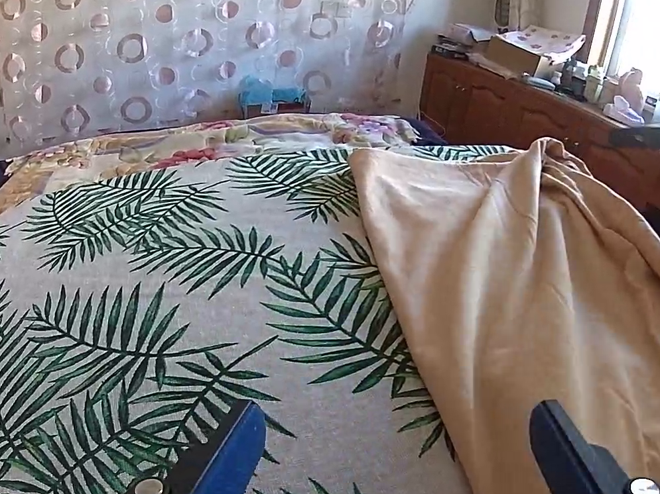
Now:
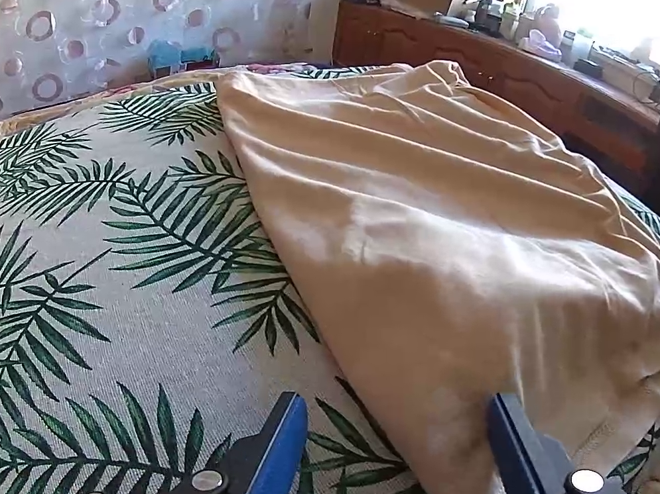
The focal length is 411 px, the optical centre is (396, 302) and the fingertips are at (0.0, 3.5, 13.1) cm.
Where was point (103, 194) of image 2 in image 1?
[255, 269]
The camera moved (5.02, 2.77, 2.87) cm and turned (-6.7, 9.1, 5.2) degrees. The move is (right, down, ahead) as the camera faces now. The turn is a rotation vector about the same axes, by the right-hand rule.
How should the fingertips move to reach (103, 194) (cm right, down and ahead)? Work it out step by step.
Match in image 1: (255, 269)
Lens distortion: too large to triangulate
Estimated depth ≈ 19.8 cm
Right of the camera ≈ -17.9 cm
Down from the camera ≈ -6.6 cm
From the fingertips = (right, down, depth) - fingertips = (-17.9, -6.6, 19.8) - (0.0, 3.5, 13.1) = (-17.9, -10.1, 6.7) cm
Between the fingers? no
